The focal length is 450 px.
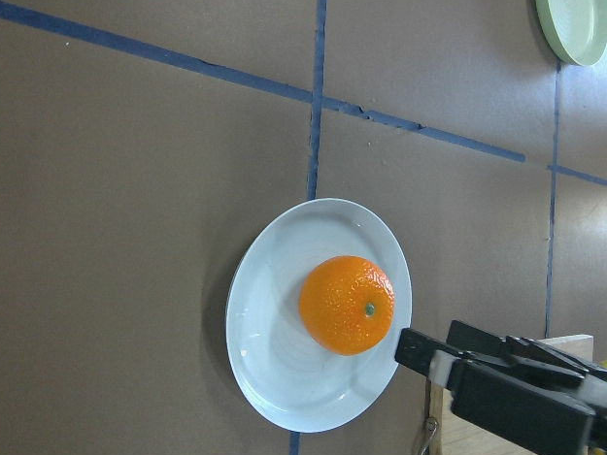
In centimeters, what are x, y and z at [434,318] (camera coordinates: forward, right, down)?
(47.2, 13.7, 9.6)

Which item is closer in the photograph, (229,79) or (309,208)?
(229,79)

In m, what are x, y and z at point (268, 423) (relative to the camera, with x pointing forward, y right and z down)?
(0.359, -0.028, 0.156)

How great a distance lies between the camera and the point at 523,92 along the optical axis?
0.57 metres

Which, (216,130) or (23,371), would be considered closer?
(23,371)

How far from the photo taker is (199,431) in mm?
326

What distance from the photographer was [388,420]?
1.425ft

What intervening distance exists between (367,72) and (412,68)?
2.43 inches

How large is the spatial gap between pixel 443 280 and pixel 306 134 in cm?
22.4

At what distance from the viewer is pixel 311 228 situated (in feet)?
1.23

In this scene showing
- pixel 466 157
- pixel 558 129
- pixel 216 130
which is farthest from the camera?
pixel 558 129

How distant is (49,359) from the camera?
272mm

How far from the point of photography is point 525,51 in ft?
1.87

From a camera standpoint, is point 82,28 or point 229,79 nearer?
point 82,28

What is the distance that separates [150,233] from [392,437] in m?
0.31

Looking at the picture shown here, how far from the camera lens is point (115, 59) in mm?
293

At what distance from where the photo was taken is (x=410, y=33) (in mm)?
449

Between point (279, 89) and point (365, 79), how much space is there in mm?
96

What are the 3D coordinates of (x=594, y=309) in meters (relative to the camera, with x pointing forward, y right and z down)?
(0.684, 0.444, 0.126)

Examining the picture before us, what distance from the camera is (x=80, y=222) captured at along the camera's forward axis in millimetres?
282

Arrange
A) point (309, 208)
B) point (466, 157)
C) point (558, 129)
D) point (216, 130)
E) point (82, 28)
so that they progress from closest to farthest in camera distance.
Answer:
point (82, 28), point (216, 130), point (309, 208), point (466, 157), point (558, 129)

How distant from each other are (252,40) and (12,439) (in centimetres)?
31.2

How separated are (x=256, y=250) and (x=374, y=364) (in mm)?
164
